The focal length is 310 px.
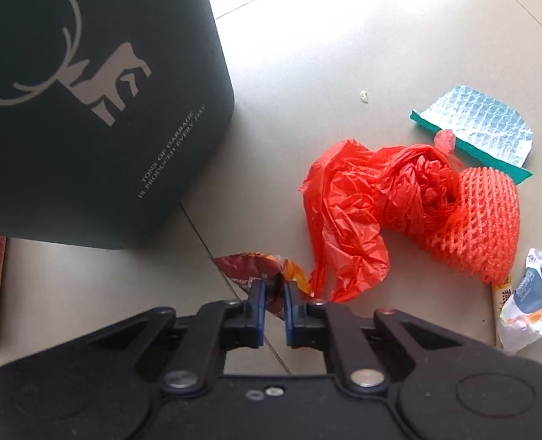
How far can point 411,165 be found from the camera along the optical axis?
0.215 metres

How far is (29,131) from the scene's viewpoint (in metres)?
0.099

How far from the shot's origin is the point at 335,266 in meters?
0.212

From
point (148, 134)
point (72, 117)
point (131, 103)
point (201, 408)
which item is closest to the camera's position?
point (201, 408)

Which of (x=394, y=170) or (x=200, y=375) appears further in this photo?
(x=394, y=170)

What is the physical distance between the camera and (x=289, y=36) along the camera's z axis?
11.96 inches

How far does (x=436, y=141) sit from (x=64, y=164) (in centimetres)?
26.0

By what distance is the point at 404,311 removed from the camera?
0.239m

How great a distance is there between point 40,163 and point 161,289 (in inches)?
6.82

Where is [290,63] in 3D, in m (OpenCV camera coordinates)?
(0.020, -0.159, 0.296)

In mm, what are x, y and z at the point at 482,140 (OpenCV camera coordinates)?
(211, -79, 261)

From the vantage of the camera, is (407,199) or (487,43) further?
(487,43)

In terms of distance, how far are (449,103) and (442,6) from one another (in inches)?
6.66

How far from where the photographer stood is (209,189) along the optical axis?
0.913 feet

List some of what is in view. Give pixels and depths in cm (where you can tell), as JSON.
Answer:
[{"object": "red foam net", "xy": [482, 217]}, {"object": "pale tiled floor", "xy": [367, 31], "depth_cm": 29.7}, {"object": "crumpled brown snack packet", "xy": [259, 266]}, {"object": "dark green bin", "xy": [70, 94], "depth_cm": 10.8}, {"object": "red plastic bag", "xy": [349, 214], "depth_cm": 22.3}]

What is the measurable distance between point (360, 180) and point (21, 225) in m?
0.224

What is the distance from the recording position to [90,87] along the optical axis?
0.116 m

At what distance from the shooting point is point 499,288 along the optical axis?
0.738 ft
